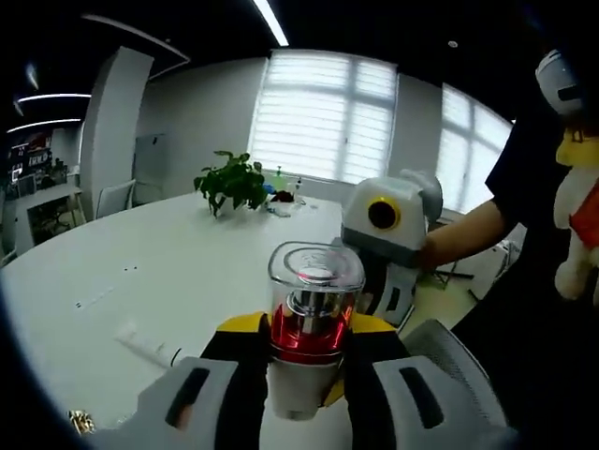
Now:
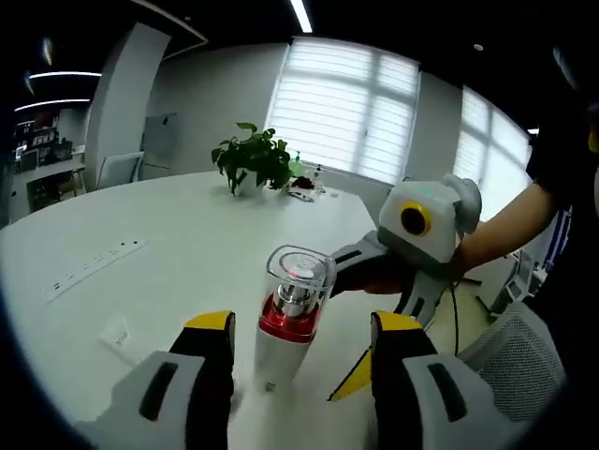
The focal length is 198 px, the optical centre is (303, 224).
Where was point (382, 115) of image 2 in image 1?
[361, 121]
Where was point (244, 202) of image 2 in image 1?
[226, 222]
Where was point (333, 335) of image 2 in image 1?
hidden
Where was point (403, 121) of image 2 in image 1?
[383, 125]
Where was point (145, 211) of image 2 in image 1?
[141, 238]
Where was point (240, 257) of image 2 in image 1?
[215, 275]
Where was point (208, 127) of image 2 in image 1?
[195, 145]
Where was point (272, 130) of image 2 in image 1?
[248, 154]
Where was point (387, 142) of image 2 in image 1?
[367, 147]
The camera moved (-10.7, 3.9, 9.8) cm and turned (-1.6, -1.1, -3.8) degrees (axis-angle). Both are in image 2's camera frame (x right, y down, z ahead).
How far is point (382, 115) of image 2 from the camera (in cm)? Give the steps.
Match in image 1: (361, 121)
Lens distortion: too large to triangulate
Estimated depth: about 202.3 cm
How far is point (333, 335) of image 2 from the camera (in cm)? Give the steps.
Match in image 1: hidden, so can't triangulate
Estimated depth: about 25.8 cm
